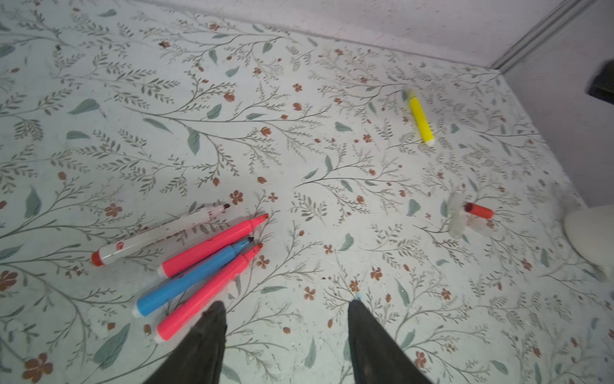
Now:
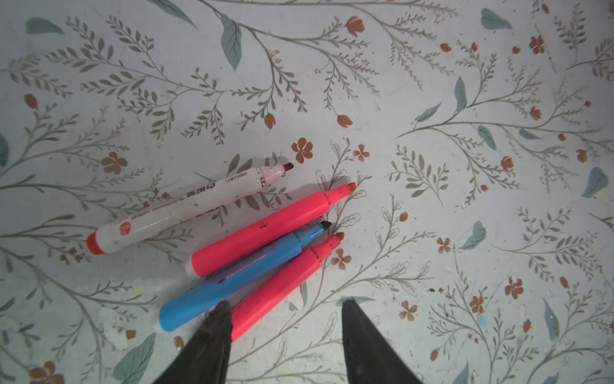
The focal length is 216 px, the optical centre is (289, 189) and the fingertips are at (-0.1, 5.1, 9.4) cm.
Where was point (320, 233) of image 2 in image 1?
[247, 243]
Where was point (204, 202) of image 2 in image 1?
[172, 227]
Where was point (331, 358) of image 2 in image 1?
[259, 332]
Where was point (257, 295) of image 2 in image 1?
[205, 289]
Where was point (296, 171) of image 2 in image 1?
[232, 209]
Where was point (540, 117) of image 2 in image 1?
[375, 174]
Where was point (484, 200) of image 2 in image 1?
[349, 221]
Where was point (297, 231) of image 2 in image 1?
[233, 244]
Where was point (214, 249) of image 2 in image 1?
[177, 258]
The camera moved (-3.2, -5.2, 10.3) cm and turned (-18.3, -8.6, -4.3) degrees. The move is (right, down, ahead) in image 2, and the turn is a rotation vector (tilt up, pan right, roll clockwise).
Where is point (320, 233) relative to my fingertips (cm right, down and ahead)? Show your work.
In image 1: (247, 243)
Lens distortion: small
Without the rotation = (247, 243) rotated by (18.3, 8.6, 4.3) degrees = (280, 171)
Disparity in y = 171 - 233 = -62 px
Pixels from centre = 171 - 189 = -18 px
Depth = (focal length · move down - pixels from centre · move ahead) / disparity = (216 · (-5.2) - (-18) · 10.3) / (-62) = (-1123.2 - (-185.4)) / (-62) = -937.8 / (-62) = 15.1 cm
Right of the camera ≈ 2.2 cm
Down from the camera ≈ 2.9 cm
From the fingertips = (right, down, depth) - fingertips = (2.2, 2.9, 15.1) - (-0.1, 5.1, 9.4) = (2.3, -2.2, 5.7) cm
Would closing now pinch that exact spot? no
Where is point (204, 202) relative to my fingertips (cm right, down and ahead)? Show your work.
In image 1: (172, 227)
Lens distortion: small
Without the rotation = (172, 227) rotated by (18.3, 8.6, 4.3) degrees = (211, 150)
Disparity in y = 150 - 202 = -52 px
Pixels from centre = 150 - 189 = -39 px
Depth = (focal length · move down - pixels from centre · move ahead) / disparity = (216 · (-5.2) - (-39) · 10.3) / (-52) = (-1123.2 - (-401.7)) / (-52) = -721.5 / (-52) = 13.9 cm
Right of the camera = (x - centre x) · depth / focal length = (204 - 289) · 13.9 / 216 = -5.5 cm
Down from the camera = (y - centre y) · depth / focal length = (202 - 189) · 13.9 / 216 = 0.8 cm
From the fingertips = (right, down, depth) - fingertips = (-5.5, 0.8, 13.9) - (-0.1, 5.1, 9.4) = (-5.4, -4.3, 4.5) cm
Would closing now pinch that exact spot? no
